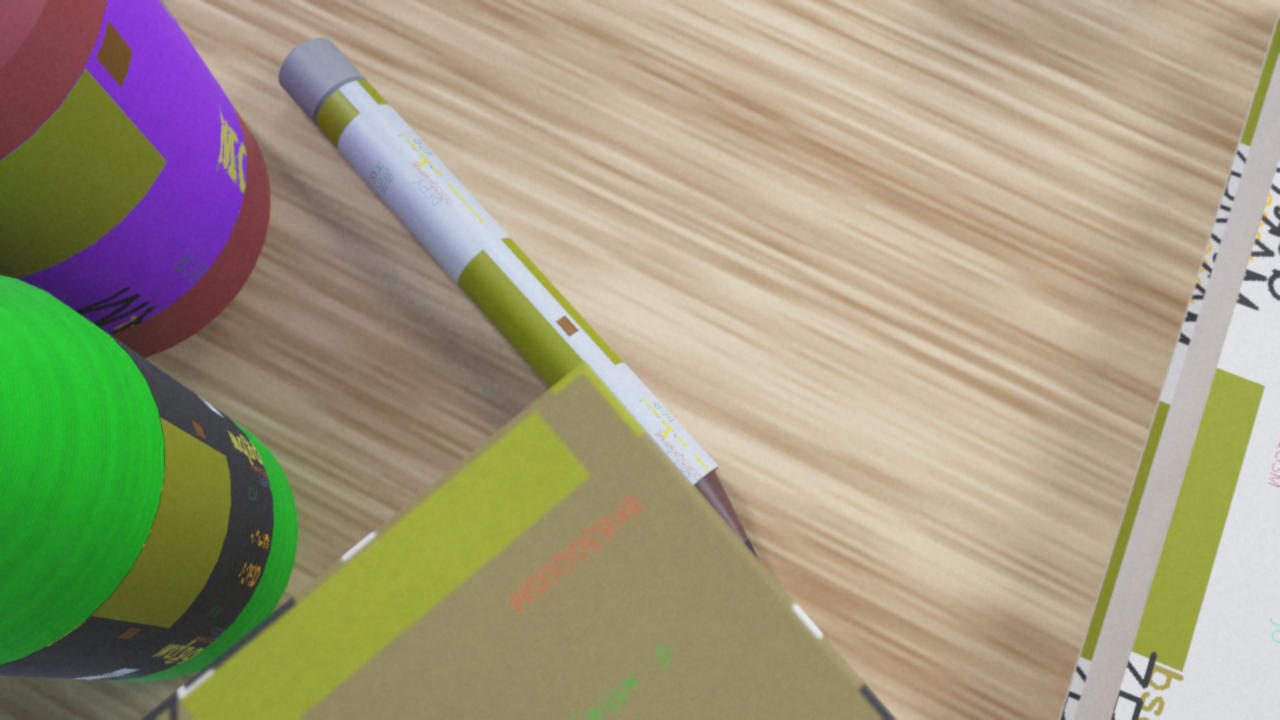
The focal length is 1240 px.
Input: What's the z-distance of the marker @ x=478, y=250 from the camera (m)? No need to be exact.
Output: approx. 0.21 meters
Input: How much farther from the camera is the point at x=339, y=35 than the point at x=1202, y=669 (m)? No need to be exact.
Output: approx. 0.05 meters
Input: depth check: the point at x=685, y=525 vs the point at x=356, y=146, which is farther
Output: the point at x=356, y=146
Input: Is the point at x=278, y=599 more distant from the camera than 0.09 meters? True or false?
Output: true
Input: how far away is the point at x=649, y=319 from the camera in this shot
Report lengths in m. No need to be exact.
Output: approx. 0.22 meters
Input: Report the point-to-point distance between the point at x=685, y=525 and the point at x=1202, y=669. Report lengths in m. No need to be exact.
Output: approx. 0.13 meters
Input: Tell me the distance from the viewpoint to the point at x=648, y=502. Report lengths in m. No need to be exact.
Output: approx. 0.09 meters
